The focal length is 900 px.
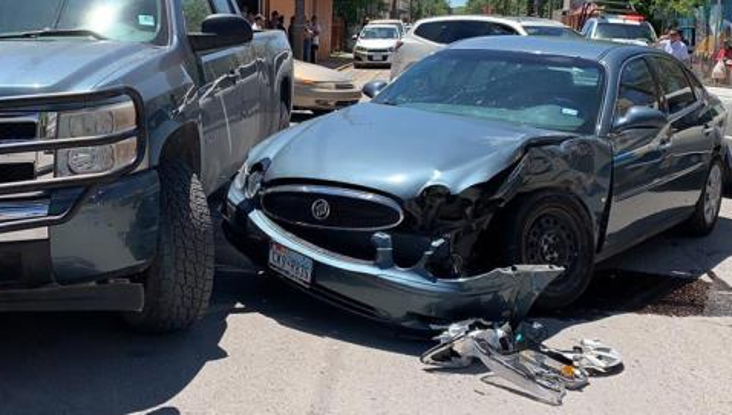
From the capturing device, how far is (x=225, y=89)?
5.83m

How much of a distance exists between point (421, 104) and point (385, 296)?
2008 mm

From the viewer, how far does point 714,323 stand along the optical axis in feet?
18.5

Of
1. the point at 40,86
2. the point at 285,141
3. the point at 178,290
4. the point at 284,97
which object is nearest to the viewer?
the point at 40,86

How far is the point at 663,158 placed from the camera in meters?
6.56

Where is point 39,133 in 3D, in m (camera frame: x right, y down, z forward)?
(-1.36, -0.31, 3.68)

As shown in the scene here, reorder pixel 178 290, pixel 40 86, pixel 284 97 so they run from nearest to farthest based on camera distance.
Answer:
pixel 40 86
pixel 178 290
pixel 284 97

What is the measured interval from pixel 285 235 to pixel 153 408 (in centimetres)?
138

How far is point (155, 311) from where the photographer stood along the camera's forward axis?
177 inches

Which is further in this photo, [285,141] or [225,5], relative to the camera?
[225,5]

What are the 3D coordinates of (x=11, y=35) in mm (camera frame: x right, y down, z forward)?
(-1944, -940, 4819)

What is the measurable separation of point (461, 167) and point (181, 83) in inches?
62.5

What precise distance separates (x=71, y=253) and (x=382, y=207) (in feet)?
5.52

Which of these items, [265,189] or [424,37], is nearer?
[265,189]

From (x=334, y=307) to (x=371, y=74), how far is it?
986 inches

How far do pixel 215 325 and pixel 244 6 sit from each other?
2635 cm

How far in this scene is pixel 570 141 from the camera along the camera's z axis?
5.46 meters

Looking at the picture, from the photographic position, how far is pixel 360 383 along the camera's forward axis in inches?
171

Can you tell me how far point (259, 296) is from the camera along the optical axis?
18.5 feet

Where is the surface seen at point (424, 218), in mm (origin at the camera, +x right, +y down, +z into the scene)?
(309, 56, 4768)

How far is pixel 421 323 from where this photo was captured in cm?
473

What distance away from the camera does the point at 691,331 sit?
5.45 meters

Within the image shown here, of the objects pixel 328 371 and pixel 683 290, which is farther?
pixel 683 290
